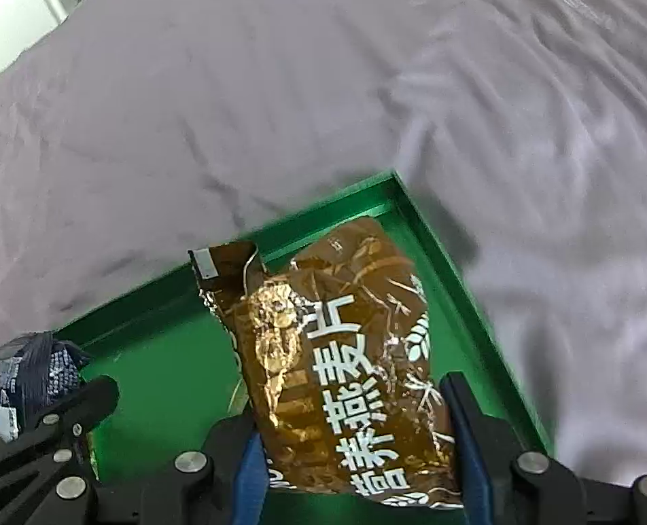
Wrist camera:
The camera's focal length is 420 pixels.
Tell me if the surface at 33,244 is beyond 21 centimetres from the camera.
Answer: Yep
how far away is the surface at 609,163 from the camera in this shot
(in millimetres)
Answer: 246
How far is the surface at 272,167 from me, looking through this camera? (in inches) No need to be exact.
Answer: 12
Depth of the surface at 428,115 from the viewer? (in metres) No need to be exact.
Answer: 0.29
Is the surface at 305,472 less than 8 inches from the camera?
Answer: Yep
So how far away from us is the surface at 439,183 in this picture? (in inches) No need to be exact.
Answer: 10
